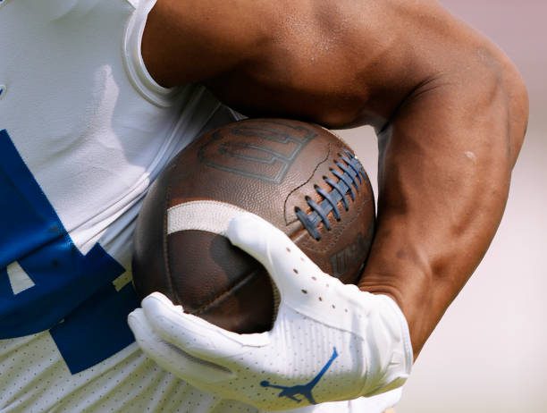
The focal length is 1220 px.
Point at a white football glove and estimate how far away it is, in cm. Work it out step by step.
Pixel: (298, 339)
Opposite edges: (131, 328), (410, 344)
Size in the image = sqrt((410 - 131)^2 + (344 - 328)^2) = 279 px
Actual size ≈ 21.2 cm
Distance = focal length * actual size / size in the image = 1220 * 21.2 / 279 = 92.7 cm
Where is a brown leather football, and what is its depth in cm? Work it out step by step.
Pixel: (258, 187)
Opposite edges: (133, 273), (360, 164)
Size in the image = sqrt((360 - 133)^2 + (273 - 164)^2) = 252 px
Actual size ≈ 19.9 cm
Distance = focal length * actual size / size in the image = 1220 * 19.9 / 252 = 96.3 cm
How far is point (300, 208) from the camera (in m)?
0.961
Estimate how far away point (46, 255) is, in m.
1.055
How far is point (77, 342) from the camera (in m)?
1.109
